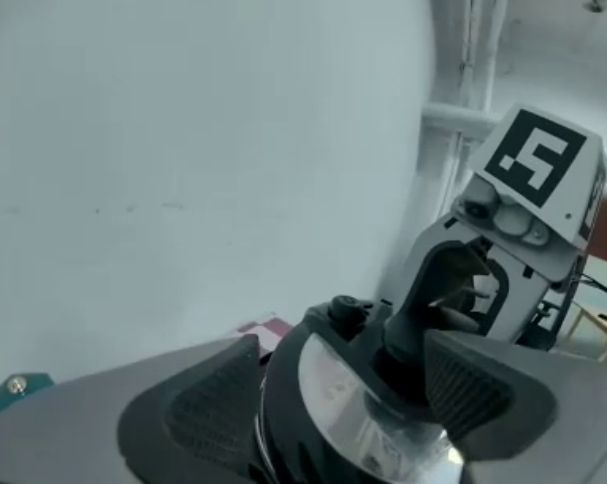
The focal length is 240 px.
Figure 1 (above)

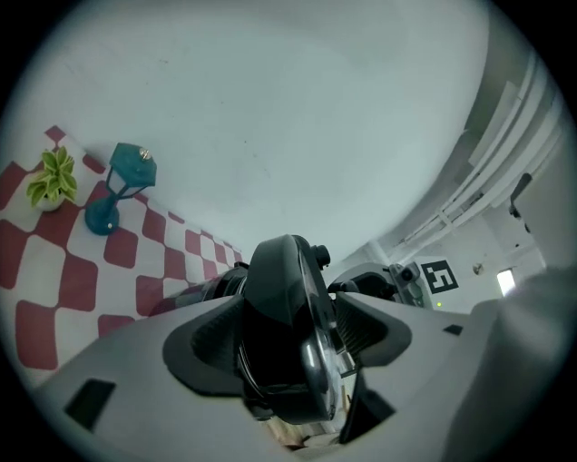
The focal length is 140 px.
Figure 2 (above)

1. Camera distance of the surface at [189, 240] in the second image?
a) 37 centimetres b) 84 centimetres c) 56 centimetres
a
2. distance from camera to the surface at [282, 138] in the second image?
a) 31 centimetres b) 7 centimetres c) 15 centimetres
a
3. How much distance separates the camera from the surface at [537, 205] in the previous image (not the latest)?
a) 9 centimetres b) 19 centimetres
a
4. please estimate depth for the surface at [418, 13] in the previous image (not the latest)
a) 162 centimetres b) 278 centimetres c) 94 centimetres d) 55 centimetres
c
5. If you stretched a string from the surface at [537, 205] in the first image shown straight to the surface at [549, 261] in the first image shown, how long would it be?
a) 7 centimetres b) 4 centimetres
b
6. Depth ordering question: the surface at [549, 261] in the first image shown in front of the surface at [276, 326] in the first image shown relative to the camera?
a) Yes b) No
a
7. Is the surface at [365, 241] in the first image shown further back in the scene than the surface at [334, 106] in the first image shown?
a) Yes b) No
a
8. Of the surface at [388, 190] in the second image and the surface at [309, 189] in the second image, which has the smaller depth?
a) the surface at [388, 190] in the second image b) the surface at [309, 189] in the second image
b
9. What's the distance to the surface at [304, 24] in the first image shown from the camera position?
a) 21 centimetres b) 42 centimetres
b
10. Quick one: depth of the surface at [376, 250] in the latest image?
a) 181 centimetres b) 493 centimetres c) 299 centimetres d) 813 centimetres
a
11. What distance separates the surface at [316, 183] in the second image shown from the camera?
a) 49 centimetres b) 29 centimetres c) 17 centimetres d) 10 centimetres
a
